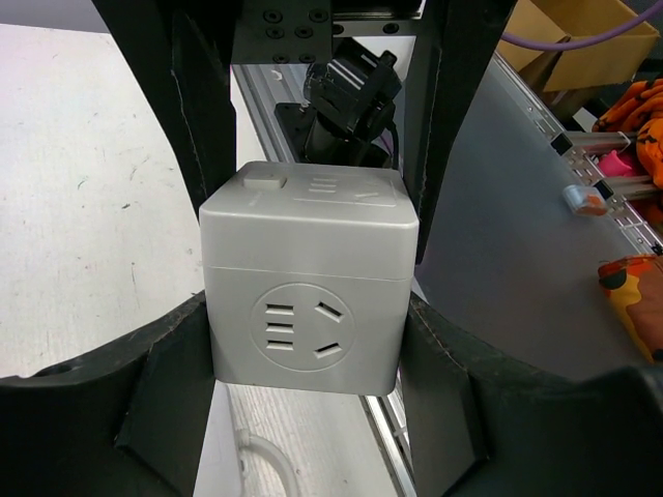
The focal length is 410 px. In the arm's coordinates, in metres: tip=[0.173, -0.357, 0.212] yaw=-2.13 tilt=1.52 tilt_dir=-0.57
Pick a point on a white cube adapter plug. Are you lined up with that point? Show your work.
White cube adapter plug: pixel (309, 243)
Where the gripper would land if lowered vertically: (309, 298)
Gap right in the image ~ -0.012 m
Gap up in the image ~ -0.010 m, after correcting for the viewing angle (in raw pixels, the point is above the landing spot)
Image right, in the arm's axes = (cos(yaw), sin(yaw)) = (cos(-2.13), sin(-2.13)) = (-0.531, -0.848)
Image up, in the arm's axes = (-sin(yaw), cos(yaw)) = (0.848, -0.531)
Move = gap right * image right + gap up * image up = -0.012 * (-0.531, -0.848) + (-0.010) * (0.848, -0.531) = (-0.002, 0.015) m
New position = tip + move = (0.173, -0.357) + (-0.002, 0.015) = (0.171, -0.342) m
Length of the move = sqrt((-0.002)**2 + 0.015**2) = 0.015 m
Lined up (within 0.02 m)? 0.015 < 0.02, so yes
